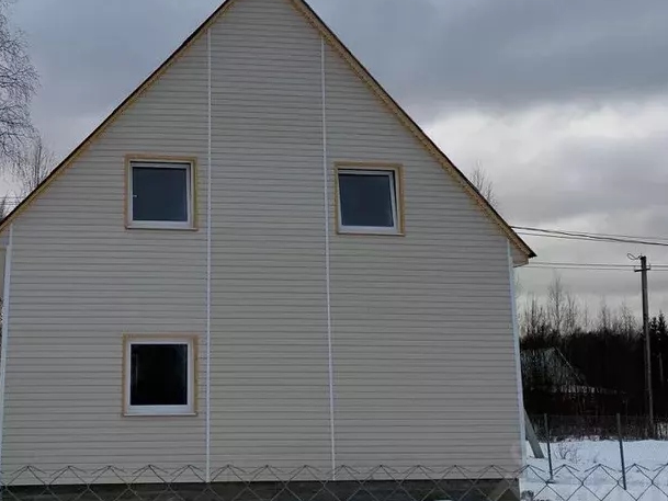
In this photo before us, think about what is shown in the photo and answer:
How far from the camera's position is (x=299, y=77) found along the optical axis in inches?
565

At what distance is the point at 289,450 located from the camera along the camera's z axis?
1344cm

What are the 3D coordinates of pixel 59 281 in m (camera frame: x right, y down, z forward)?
(-4.01, 0.46, 12.93)

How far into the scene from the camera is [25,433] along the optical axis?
1255 centimetres

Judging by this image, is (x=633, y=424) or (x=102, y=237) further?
(x=633, y=424)

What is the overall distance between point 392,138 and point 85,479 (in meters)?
6.99

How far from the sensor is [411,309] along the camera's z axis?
46.5 feet

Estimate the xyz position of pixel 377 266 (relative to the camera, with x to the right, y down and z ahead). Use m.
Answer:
(0.67, 0.25, 14.13)

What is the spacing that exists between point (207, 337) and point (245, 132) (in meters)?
3.24

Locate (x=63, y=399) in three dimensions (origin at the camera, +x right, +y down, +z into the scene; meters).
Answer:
(-3.87, 2.14, 12.72)

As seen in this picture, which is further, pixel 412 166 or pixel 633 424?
pixel 633 424

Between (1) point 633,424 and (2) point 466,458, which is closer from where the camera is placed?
(2) point 466,458

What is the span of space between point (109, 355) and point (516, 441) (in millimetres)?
6320

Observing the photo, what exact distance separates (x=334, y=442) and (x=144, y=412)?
285cm

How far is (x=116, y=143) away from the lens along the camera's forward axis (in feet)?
44.0

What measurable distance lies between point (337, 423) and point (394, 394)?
99 cm

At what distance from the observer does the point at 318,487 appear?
13503 millimetres

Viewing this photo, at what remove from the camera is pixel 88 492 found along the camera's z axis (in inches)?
501

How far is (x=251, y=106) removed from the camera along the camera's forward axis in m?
14.1

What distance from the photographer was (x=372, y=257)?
14.1 m

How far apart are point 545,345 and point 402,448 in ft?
111
